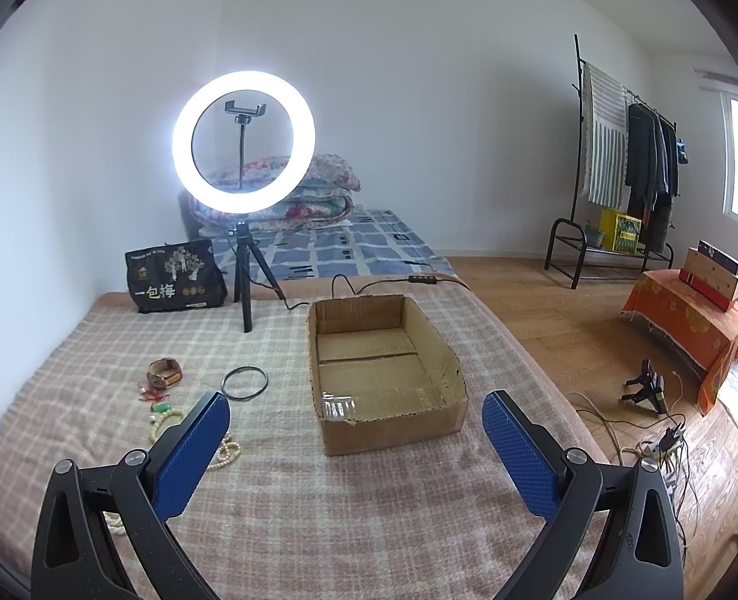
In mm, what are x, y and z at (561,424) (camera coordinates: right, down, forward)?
(254, 160, 311)

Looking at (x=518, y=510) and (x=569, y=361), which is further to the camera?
(x=569, y=361)

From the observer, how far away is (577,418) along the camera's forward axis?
13.37 inches

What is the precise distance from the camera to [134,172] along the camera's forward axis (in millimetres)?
700

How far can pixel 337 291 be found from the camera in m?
0.671

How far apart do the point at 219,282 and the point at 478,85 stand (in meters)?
1.843

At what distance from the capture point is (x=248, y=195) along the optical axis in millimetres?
475

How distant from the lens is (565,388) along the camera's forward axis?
0.815m

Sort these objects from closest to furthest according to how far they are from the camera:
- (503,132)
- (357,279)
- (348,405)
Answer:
(348,405)
(357,279)
(503,132)

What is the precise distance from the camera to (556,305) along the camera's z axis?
4.429 ft

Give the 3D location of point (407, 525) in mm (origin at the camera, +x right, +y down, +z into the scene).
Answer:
(39, 211, 223)

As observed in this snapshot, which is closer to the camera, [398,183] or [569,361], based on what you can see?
[569,361]

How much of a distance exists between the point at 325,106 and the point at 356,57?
1.196ft

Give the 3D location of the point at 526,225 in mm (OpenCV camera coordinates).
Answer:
(1121, -531, 1884)

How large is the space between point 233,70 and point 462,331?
1.812 meters

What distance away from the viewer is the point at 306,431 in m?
0.327

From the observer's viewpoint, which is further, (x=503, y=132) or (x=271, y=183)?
(x=503, y=132)

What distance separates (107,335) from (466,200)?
6.251 feet

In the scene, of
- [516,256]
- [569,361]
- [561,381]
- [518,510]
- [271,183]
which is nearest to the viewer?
[518,510]

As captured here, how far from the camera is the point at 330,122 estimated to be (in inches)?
57.90

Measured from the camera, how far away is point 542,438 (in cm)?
7.2

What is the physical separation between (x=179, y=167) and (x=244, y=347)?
0.347 m

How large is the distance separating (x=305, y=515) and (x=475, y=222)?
1921mm
